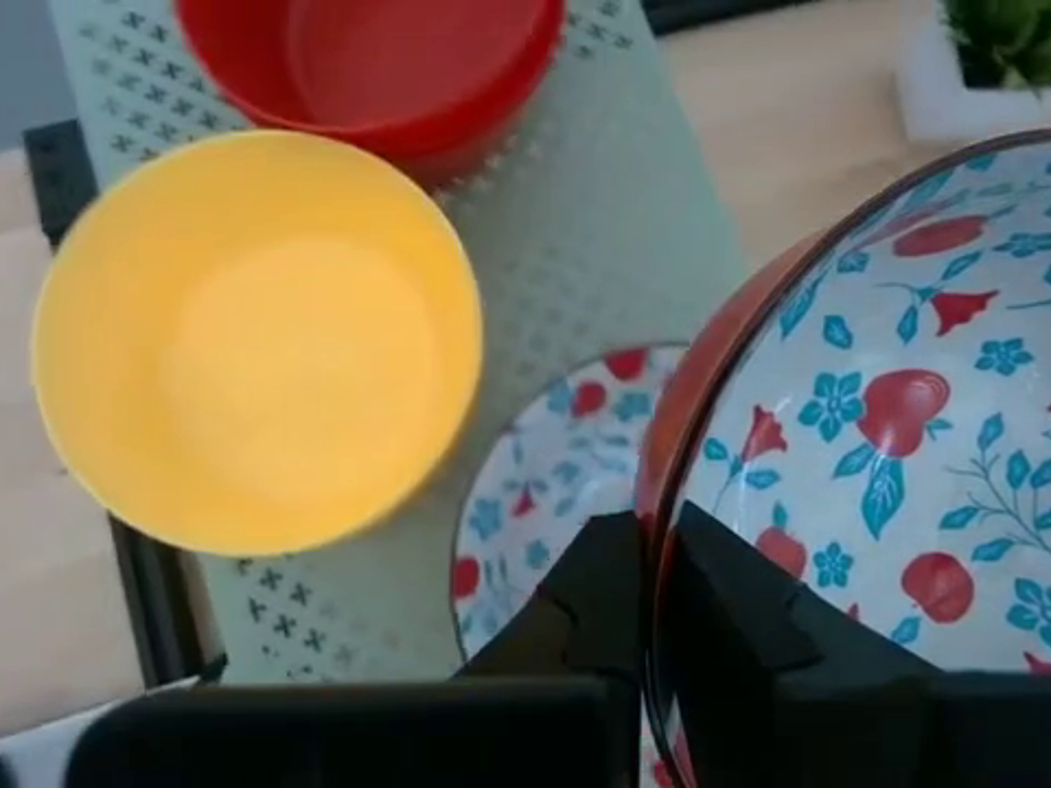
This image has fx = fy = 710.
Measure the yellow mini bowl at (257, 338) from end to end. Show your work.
Physical span ≈ 11.8 cm
Edge pixels: (33, 343), (480, 343)
Span in the image = 480 − 33 = 447 px
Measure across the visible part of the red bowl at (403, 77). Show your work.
Physical span ≈ 9.0 cm
Edge pixels: (224, 93), (530, 93)
Span in the image = 530 − 224 = 306 px
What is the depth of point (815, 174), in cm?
42.3
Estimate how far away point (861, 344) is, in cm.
13.9
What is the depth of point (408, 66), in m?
0.26
